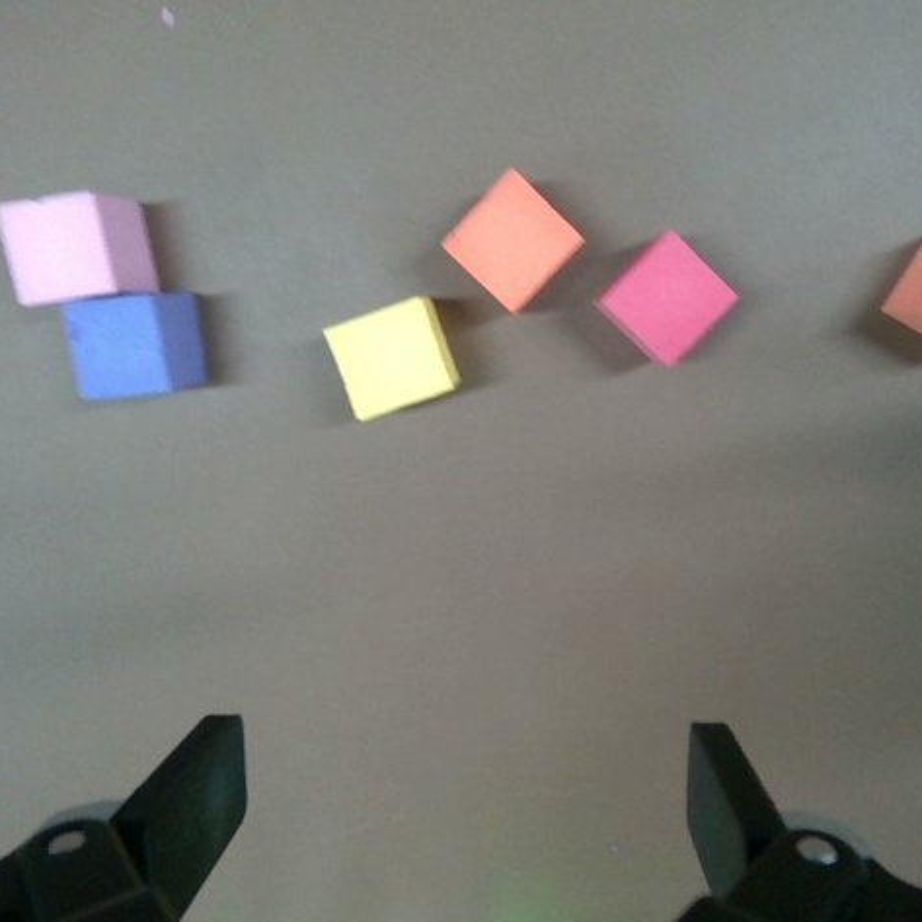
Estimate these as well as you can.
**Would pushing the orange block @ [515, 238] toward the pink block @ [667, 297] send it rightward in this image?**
yes

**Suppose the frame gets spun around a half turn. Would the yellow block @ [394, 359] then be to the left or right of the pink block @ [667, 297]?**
right

